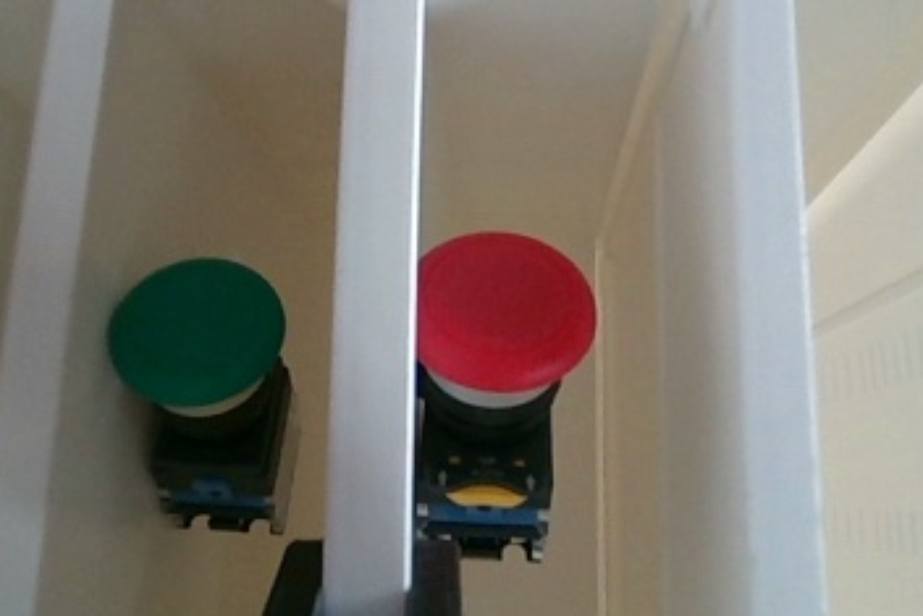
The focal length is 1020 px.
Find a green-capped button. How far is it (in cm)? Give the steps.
Position in the image: (197, 334)
Edge pixels: (114, 361), (281, 305)
Span in the image = √((281 - 114)² + (361 - 305)²) = 176 px
Real span ≈ 3.7 cm
Depth = focal length × real span / span in the image = 1020 × 3.7 / 176 = 21.4 cm
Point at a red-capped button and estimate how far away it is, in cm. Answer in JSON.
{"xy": [507, 310], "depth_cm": 20.8}
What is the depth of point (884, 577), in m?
0.293
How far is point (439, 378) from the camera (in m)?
0.206
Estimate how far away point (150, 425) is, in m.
0.240
